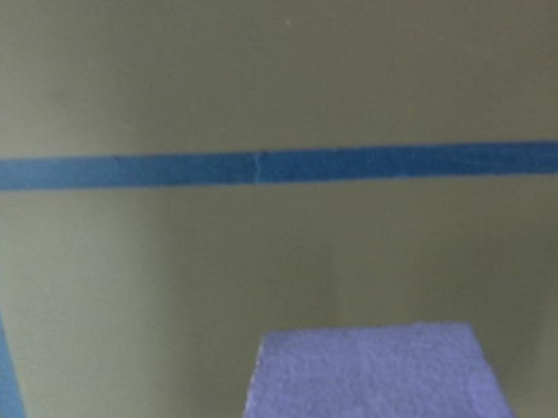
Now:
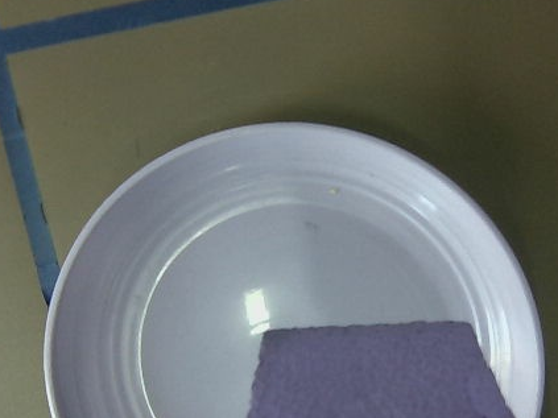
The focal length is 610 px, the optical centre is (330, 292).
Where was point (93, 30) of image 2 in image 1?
out of view
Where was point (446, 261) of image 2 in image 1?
out of view
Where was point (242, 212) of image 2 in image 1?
out of view
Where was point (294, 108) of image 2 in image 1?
out of view
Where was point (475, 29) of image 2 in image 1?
out of view
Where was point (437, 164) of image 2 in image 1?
out of view
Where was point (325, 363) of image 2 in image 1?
moved
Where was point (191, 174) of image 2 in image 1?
out of view
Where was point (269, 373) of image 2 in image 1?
moved
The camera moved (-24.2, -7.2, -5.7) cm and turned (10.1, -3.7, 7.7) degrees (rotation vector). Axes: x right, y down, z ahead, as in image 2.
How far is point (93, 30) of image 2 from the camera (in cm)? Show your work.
Same point in image 1: out of view, so can't triangulate
Depth ~ 24.4 cm
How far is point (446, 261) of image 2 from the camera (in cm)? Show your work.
Same point in image 1: out of view, so can't triangulate
Depth ~ 25.2 cm
